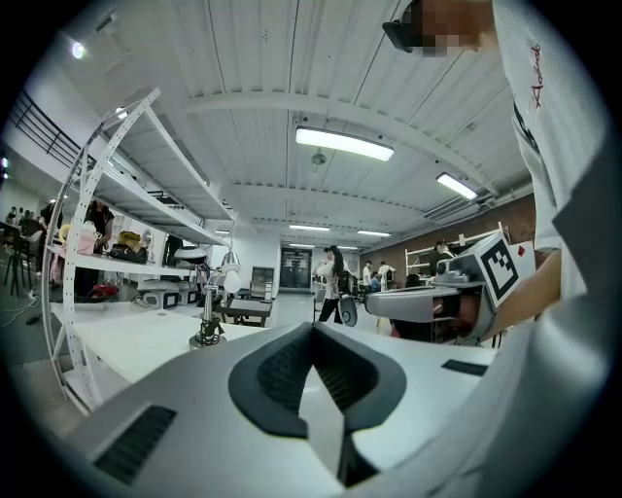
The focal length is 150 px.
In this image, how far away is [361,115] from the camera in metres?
1.203

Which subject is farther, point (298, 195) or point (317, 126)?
point (298, 195)

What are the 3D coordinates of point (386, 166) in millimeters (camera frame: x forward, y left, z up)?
(2107, -1311, 1351)

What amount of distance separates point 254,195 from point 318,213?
1.845 metres

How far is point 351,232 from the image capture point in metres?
4.839

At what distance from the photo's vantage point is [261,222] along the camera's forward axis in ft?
15.257

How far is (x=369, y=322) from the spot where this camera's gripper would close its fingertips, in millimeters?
3596

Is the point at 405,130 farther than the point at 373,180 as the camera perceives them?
No

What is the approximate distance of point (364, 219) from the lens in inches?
166.68

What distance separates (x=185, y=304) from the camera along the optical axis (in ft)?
3.944

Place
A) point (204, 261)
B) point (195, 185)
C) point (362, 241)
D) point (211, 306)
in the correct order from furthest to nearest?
point (362, 241) > point (204, 261) > point (195, 185) > point (211, 306)

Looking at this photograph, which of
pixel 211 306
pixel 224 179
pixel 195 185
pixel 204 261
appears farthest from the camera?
pixel 224 179

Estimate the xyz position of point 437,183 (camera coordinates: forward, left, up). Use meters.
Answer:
(2.208, -2.569, 1.269)

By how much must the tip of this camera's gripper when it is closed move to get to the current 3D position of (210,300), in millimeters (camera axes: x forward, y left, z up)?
(360, 370, -143)

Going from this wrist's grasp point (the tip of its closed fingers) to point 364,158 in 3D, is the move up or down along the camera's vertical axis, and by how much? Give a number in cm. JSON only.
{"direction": "up", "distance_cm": 144.9}

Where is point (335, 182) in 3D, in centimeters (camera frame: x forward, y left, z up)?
(269.3, -54.1, 126.8)

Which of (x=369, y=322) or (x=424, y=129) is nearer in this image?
(x=424, y=129)

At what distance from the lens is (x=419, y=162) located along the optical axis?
1.857 meters

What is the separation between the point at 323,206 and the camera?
3673mm

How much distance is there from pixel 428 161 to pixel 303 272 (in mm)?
4479

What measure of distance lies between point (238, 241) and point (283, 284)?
86.40 inches

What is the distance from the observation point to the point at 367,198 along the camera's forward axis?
316.6 cm

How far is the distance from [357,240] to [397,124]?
411.9cm

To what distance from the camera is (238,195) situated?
125.03 inches

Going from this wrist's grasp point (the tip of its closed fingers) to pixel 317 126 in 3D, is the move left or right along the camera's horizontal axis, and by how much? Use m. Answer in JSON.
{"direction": "right", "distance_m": 0.109}

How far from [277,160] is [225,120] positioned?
0.974 metres

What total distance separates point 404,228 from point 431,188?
7.984 feet
